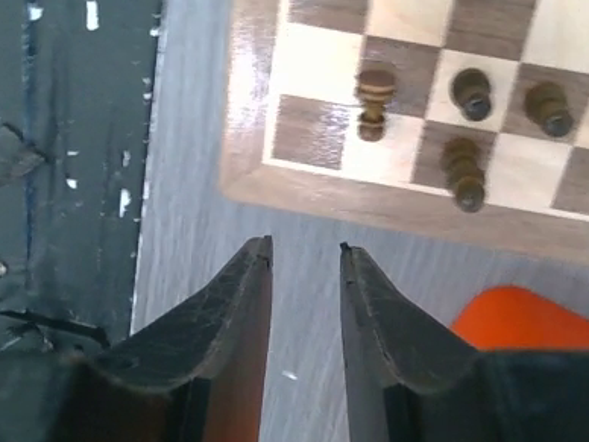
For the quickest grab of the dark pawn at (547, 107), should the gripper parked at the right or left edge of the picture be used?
right
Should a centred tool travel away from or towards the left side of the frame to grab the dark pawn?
away from
